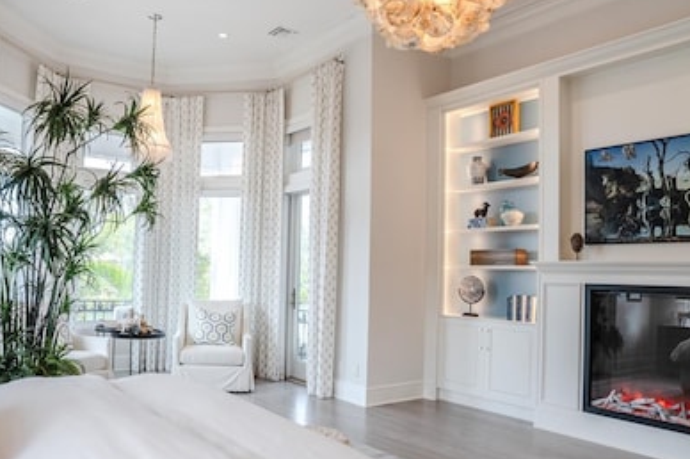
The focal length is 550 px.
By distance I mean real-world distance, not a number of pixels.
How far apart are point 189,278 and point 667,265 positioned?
447 centimetres

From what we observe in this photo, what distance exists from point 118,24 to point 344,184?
8.85 ft

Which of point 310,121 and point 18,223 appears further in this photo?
point 310,121

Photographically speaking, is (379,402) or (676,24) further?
(379,402)

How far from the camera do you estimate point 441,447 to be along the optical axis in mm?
3901

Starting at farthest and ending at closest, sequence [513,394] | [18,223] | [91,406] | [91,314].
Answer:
[91,314]
[513,394]
[18,223]
[91,406]

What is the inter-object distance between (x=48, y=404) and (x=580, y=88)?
15.0 ft

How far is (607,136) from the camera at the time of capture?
4656 millimetres

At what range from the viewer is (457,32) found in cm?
266

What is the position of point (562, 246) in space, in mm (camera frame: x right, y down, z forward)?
(1735, 147, 4736)

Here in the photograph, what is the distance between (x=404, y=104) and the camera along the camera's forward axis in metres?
5.51

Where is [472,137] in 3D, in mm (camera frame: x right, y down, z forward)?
(1200, -876, 5608)

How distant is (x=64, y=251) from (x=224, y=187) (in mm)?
2809

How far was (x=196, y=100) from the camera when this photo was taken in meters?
6.33

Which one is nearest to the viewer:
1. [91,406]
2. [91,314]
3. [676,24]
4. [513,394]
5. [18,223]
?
[91,406]

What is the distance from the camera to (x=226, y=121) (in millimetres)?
6427

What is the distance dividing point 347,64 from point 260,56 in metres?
1.19

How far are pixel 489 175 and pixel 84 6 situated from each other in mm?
4054

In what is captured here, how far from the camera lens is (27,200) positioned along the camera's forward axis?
3.47m

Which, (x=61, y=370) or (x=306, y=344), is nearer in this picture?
(x=61, y=370)

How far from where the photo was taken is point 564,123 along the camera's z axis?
188 inches

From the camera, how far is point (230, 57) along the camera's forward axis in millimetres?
6157

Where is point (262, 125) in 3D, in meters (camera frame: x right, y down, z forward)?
(-0.96, -1.18, 6.30)
